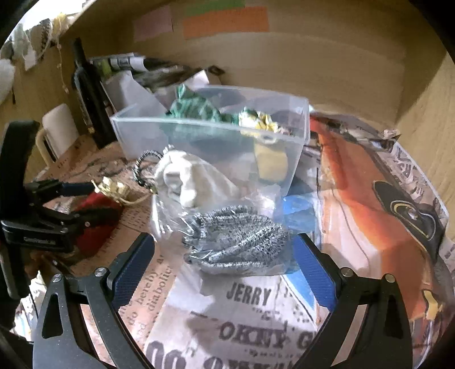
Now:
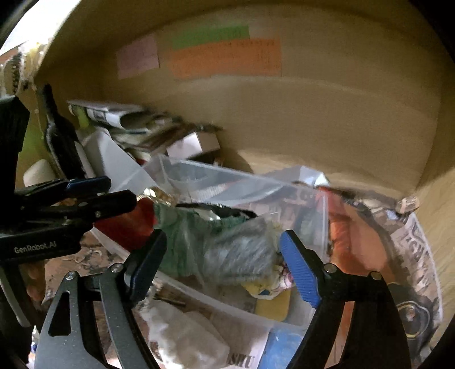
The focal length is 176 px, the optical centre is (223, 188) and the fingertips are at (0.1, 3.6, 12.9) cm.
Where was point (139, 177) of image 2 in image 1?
[154, 108]
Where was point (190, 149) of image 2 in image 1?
[199, 83]
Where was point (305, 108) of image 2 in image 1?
[289, 54]
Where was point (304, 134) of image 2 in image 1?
[289, 72]
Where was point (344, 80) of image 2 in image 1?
[318, 34]
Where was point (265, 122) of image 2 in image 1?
[258, 65]
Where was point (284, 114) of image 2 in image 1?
[273, 59]
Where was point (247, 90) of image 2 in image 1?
[243, 44]
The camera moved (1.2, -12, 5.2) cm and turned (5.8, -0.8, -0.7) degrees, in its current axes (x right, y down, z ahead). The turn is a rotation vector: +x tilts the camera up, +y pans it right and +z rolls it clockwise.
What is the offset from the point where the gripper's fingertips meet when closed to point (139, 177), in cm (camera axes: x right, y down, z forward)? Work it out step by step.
Same point in image 1: (154, 108)
Lens distortion: too large to triangulate
Depth by eye ~ 23.6 cm
Right of the camera ~ -12.2 cm
Down from the camera ~ -1.6 cm
From the fingertips = (right, down, depth) - fingertips = (-12.2, -1.6, 23.6) - (0.1, 3.6, 12.9) = (-12.3, -5.2, 10.7) cm
Between the fingers? no
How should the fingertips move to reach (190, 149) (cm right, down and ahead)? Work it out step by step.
Same point in image 1: (199, 83)
Lens distortion: too large to triangulate
Depth by eye ~ 28.1 cm
Right of the camera ~ -5.3 cm
Down from the camera ~ -6.4 cm
From the fingertips = (right, down, depth) - fingertips = (-5.3, -6.4, 28.1) - (0.1, 3.6, 12.9) = (-5.4, -10.0, 15.2) cm
Between the fingers? no
